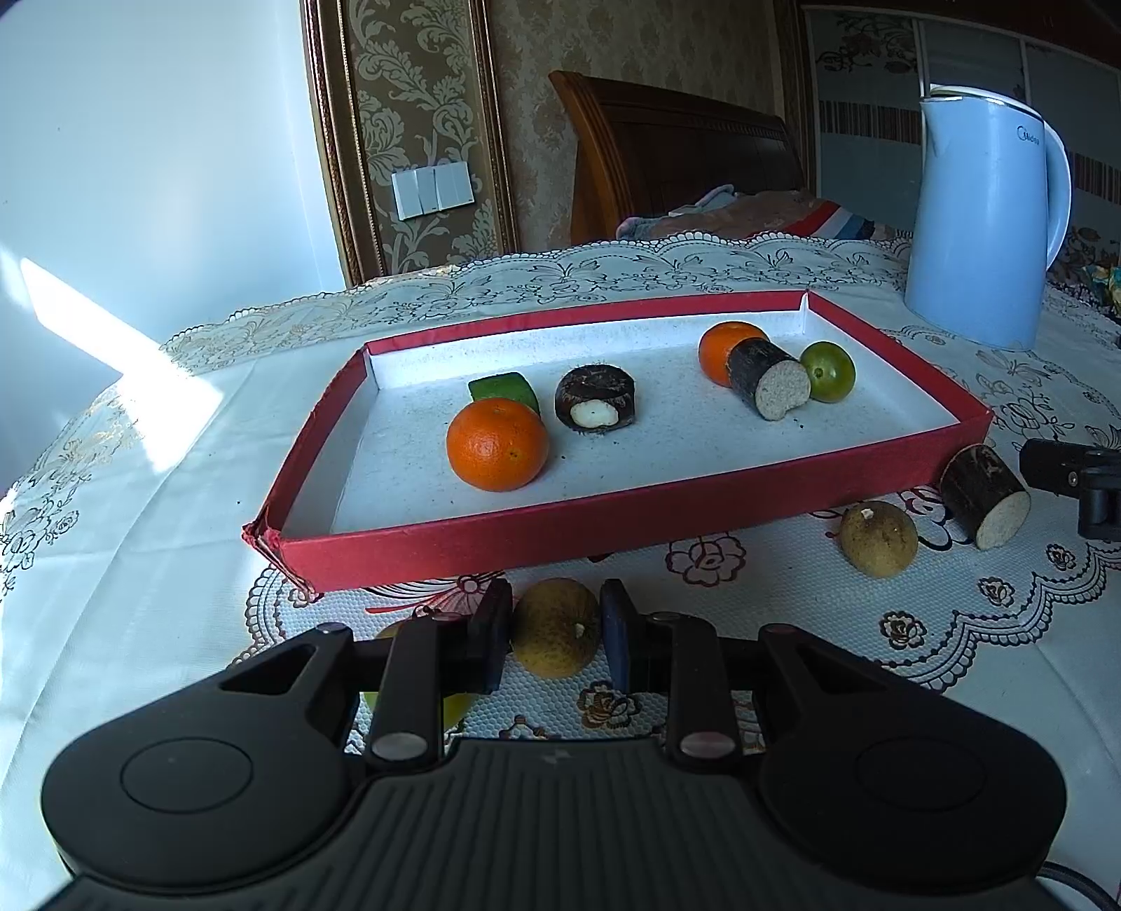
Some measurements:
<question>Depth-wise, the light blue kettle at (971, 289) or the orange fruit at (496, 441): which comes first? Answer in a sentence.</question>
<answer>Weighing the light blue kettle at (971, 289) against the orange fruit at (496, 441) for camera distance, the nearer is the orange fruit.</answer>
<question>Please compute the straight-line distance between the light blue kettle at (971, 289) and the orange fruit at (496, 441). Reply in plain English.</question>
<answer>Straight-line distance, the light blue kettle at (971, 289) to the orange fruit at (496, 441): 44.0 centimeters.</answer>
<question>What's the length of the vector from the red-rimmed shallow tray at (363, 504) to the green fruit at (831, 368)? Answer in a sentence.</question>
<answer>Going straight from the red-rimmed shallow tray at (363, 504) to the green fruit at (831, 368) covers 25.5 centimeters.</answer>
